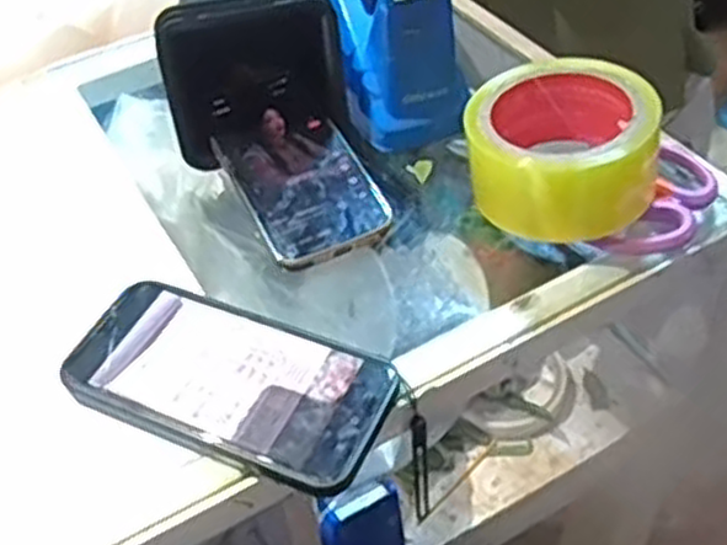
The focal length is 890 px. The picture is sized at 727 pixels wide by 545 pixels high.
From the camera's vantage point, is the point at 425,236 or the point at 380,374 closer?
the point at 380,374

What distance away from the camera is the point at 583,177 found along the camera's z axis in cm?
45.8

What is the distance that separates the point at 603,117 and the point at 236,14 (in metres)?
0.218

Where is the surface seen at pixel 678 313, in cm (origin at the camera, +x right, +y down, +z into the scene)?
(20.6, 2.6, 58.6)

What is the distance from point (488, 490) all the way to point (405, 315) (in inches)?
5.11

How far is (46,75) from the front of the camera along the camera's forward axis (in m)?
0.659

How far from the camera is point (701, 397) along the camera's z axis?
3.070ft

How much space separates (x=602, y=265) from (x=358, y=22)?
0.219 m

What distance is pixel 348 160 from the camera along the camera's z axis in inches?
20.77

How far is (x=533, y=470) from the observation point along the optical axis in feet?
1.926

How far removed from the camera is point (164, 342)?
45.1cm

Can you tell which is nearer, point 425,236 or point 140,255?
point 140,255

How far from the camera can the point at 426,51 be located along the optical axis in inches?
20.71

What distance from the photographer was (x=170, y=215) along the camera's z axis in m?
0.603

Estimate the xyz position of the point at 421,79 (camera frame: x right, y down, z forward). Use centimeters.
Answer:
(3.5, -11.8, 53.8)

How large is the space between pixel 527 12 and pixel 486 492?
0.431 meters

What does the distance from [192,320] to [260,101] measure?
166mm

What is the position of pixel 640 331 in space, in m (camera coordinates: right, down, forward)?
(0.198, 0.042, 0.640)

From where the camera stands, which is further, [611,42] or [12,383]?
[611,42]

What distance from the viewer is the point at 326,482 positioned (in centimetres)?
39.4

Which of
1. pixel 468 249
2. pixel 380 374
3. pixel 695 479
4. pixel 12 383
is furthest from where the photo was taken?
pixel 695 479

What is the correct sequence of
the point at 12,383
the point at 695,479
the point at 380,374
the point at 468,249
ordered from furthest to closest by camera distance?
the point at 695,479
the point at 468,249
the point at 12,383
the point at 380,374

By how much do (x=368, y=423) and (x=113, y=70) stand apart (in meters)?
0.372
